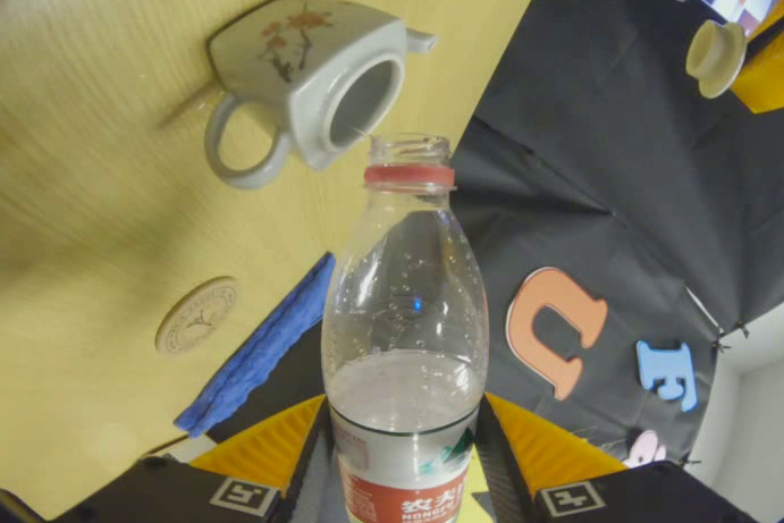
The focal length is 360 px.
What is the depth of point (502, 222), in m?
0.857
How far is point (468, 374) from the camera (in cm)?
11.3
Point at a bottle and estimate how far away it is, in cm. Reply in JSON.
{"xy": [405, 314], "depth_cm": 11.0}
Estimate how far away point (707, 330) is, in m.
1.034
